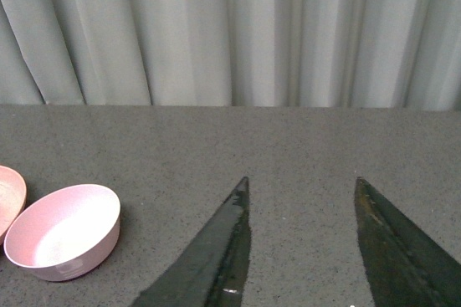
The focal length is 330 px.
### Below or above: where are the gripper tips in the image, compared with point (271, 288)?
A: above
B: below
A

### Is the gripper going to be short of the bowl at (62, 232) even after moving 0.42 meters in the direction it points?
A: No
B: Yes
A

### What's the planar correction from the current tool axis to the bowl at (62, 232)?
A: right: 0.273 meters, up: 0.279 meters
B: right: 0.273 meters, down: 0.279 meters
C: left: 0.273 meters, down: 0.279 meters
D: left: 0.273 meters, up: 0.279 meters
C

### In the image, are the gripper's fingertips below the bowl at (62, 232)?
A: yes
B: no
B

